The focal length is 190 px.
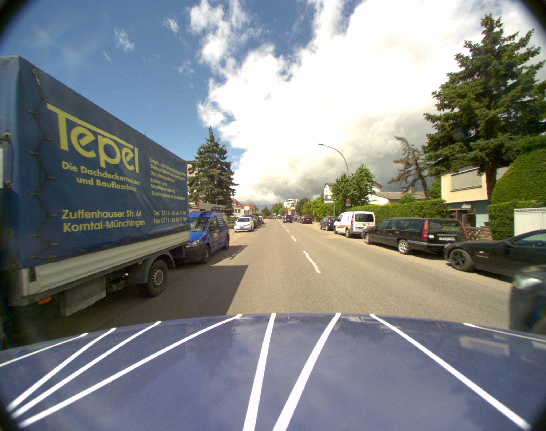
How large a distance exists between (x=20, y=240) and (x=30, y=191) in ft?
1.46

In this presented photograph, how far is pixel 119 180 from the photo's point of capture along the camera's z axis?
279 centimetres

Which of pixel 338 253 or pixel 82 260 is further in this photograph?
pixel 338 253

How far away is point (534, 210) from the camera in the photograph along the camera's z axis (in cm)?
640

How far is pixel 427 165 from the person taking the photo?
44.9ft

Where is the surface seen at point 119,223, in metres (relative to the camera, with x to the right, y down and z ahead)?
(-2.21, 0.08, 2.75)

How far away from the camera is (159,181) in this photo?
152 inches

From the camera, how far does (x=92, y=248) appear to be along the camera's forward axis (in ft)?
7.62

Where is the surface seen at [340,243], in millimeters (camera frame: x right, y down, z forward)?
(3869, 1507, 11118)

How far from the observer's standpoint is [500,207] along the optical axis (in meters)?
7.19

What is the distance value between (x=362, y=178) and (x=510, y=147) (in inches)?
478

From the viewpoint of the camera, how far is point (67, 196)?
6.85ft

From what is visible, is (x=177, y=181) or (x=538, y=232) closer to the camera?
(x=177, y=181)

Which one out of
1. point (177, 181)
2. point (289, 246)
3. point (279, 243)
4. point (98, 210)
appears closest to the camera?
point (98, 210)

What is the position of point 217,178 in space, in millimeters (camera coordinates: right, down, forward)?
(-6359, -4449, 21627)

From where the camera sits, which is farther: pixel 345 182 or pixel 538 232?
pixel 345 182

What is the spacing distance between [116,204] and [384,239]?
9.36 metres

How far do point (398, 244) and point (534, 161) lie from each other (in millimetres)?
5343

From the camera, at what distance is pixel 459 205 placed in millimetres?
19418

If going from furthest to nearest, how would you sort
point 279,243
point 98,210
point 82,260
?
point 279,243
point 98,210
point 82,260

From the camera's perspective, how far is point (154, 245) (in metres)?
3.59

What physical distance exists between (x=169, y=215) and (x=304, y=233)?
520 inches

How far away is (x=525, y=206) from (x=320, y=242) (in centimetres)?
776
